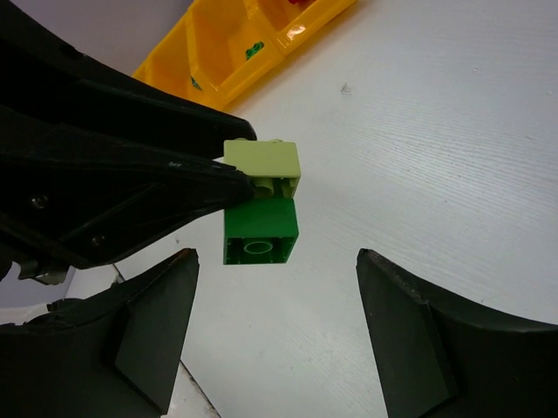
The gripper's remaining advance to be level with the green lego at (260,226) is 0.006m.
